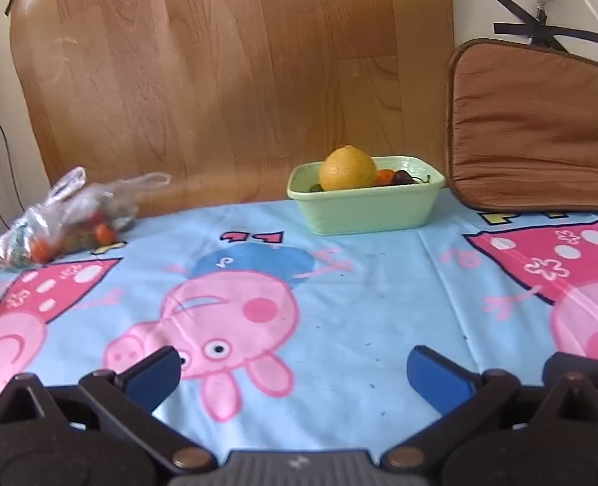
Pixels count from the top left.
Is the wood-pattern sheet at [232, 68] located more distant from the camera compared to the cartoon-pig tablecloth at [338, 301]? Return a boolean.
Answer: True
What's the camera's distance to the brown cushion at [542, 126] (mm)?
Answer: 455 millimetres
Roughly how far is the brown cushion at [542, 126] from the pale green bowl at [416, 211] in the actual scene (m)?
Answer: 0.314 metres
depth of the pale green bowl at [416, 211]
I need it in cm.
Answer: 36.7 centimetres
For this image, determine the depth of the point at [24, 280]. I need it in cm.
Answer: 40.2 centimetres
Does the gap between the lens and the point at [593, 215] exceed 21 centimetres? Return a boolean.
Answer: True
